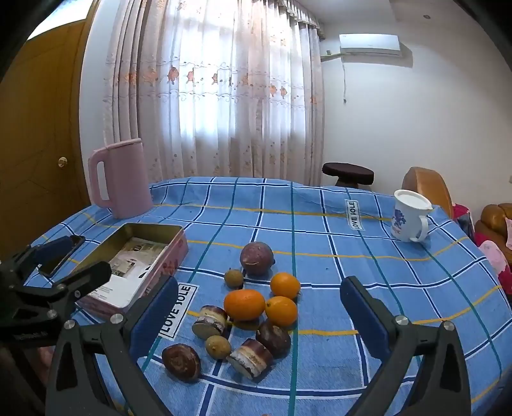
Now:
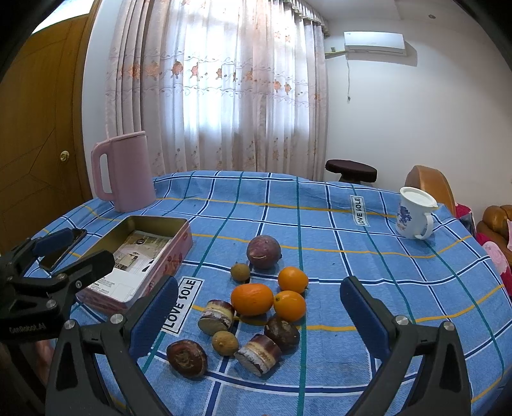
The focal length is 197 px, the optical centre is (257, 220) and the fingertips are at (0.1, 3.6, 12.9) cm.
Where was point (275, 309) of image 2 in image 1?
[267, 314]
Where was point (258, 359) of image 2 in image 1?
[249, 363]
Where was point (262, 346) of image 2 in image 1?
[253, 351]
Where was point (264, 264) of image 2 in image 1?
[257, 270]
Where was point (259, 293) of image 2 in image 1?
[251, 299]
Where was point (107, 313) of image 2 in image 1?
[105, 317]
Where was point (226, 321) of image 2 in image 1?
[219, 326]
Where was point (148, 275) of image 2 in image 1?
[144, 281]
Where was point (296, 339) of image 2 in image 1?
[287, 344]
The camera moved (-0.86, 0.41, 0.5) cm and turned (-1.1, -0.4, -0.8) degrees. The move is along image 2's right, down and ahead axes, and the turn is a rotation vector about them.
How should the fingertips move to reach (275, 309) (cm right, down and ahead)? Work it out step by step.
Same point in image 1: (267, 314)
Lens distortion: small
Corrected for the turn = (267, 314) rotated by (1.1, 0.4, 0.8) degrees = (267, 310)
Shift in x = 267 - 275 = -8 px, too small to triangulate
Depth by eye ≈ 19.9 cm
Right of the camera ≈ 1.9 cm
Down from the camera ≈ 9.7 cm
From the fingertips = (right, down, depth) - fingertips = (1.9, 9.7, 19.9) - (0.1, 3.6, 12.9) = (1.8, 6.1, 7.0) cm
Would closing now pinch that exact spot? no
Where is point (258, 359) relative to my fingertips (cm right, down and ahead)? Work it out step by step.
Same point in image 1: (249, 363)
Lens distortion: too large to triangulate
Depth by eye ≈ 13.8 cm
Right of the camera ≈ 0.0 cm
Down from the camera ≈ 11.9 cm
From the fingertips = (right, down, depth) - fingertips = (0.0, 11.9, 13.8) - (0.1, 3.6, 12.9) = (-0.1, 8.3, 0.9) cm
Would closing now pinch that exact spot? no
